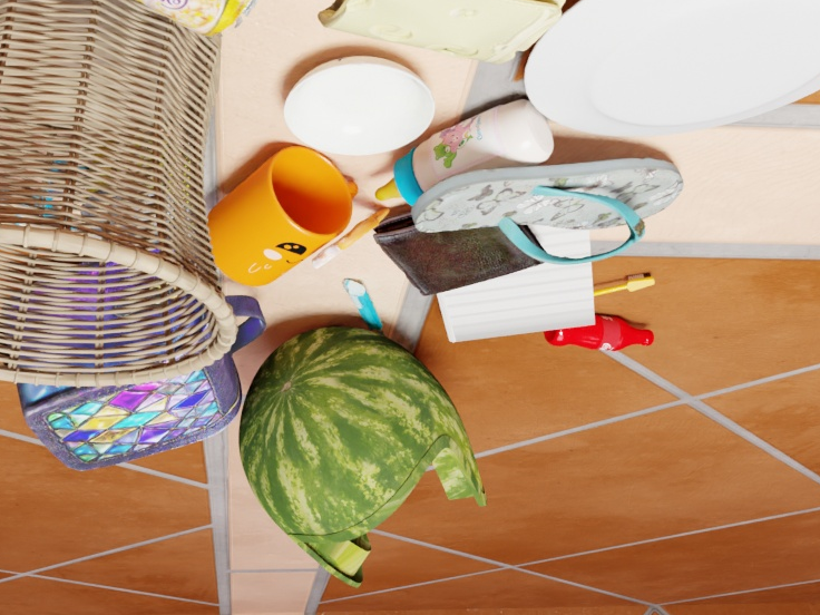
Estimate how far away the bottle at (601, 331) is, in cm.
106.5
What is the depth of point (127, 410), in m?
0.880
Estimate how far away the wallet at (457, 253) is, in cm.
86.4
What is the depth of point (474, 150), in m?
0.738
